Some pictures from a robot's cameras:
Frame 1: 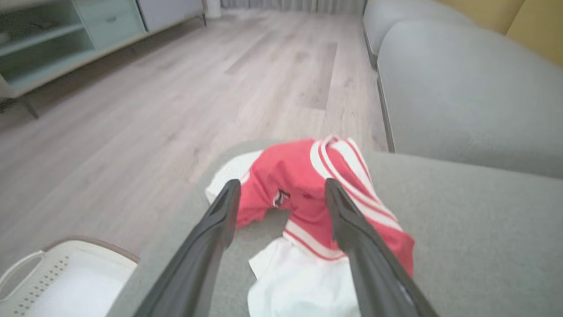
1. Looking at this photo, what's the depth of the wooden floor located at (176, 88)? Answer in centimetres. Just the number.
132.8
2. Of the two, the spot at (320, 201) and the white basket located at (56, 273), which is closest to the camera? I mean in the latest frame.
spot at (320, 201)
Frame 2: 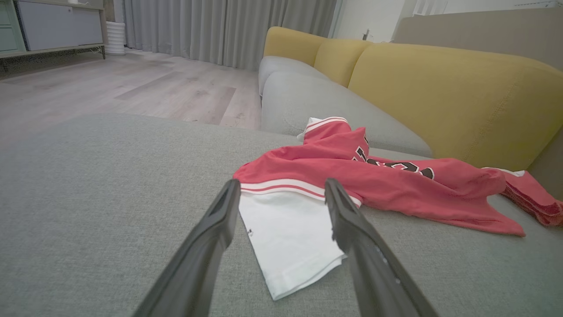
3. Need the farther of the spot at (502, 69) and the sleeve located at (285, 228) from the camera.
spot at (502, 69)
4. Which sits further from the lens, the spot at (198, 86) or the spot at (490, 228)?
spot at (198, 86)
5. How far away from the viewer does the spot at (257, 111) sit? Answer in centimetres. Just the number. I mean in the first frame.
113.9
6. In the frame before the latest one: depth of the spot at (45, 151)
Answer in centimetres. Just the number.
92.6
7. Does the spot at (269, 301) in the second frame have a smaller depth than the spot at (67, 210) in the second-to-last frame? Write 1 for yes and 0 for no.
1
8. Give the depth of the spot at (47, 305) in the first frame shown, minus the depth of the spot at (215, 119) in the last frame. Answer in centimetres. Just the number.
-99.2
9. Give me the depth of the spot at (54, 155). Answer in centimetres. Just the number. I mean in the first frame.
91.0
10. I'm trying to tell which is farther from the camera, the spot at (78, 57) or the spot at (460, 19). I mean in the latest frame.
spot at (78, 57)
